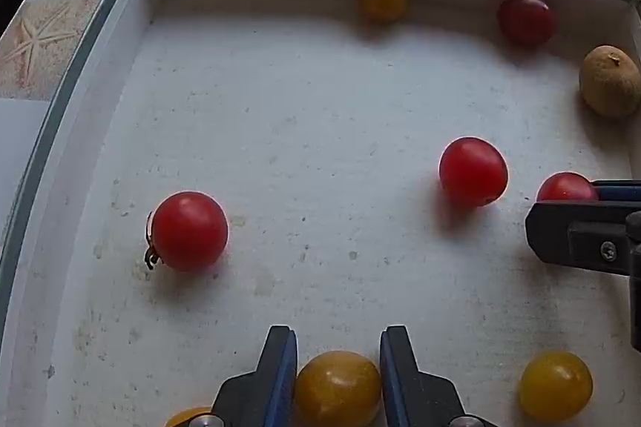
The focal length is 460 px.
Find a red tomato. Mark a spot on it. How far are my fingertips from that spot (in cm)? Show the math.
Where the fingertips would meet: pixel (338, 342), depth ≈ 13.1 cm
Red tomato: pixel (472, 173), depth ≈ 13.1 cm
Ahead = object depth - fingertip depth = 13.1 - 13.1 = 0.0 cm
Right of the fingertips ≈ 4.0 cm
Down from the fingertips ≈ -5.0 cm
Straight-line distance = √(ahead² + right² + down²) = √(0.0² + 4.0² + (-5.0)²) = 6.4 cm
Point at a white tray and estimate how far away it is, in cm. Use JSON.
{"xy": [233, 75], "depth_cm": 16.2}
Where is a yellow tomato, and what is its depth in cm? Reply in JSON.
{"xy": [555, 383], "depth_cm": 11.2}
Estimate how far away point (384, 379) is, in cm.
11.0
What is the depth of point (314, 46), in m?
0.166
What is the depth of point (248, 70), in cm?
16.3
